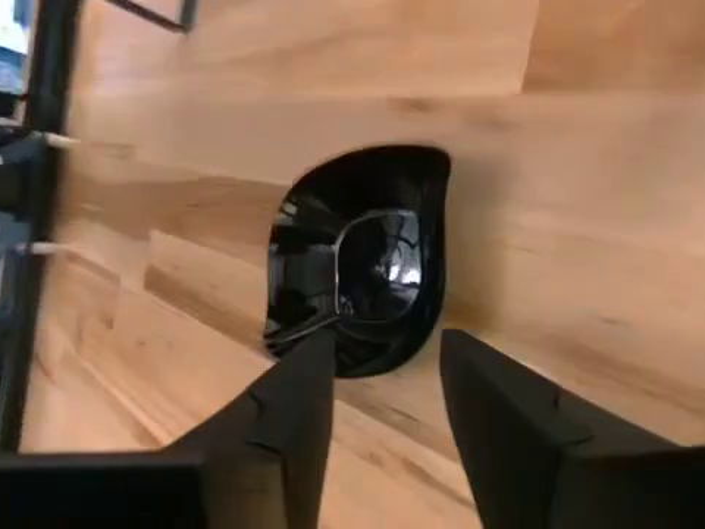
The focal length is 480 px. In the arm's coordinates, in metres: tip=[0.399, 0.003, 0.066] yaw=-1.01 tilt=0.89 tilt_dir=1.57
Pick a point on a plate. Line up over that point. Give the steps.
Plate: at (362, 265)
Spot straight below the gripper: (530, 332)
Offset right in the image: about -0.052 m
Offset up in the image: about 0.023 m
Image right, in the arm's axes = (cos(yaw), sin(yaw)) = (cos(-1.01), sin(-1.01)) = (0.532, -0.847)
Image up, in the arm's axes = (-sin(yaw), cos(yaw)) = (0.847, 0.532)
Move = offset right * image right + offset up * image up = -0.052 * (0.532, -0.847) + 0.023 * (0.847, 0.532) = (-0.008, 0.056) m
New position = tip + move = (0.399, 0.003) + (-0.008, 0.056) = (0.391, 0.059) m
Distance to move = sqrt((-0.008)^2 + 0.056^2) = 0.057 m
Lined up already (within 0.02 m)? 0.057 >= 0.02, so no
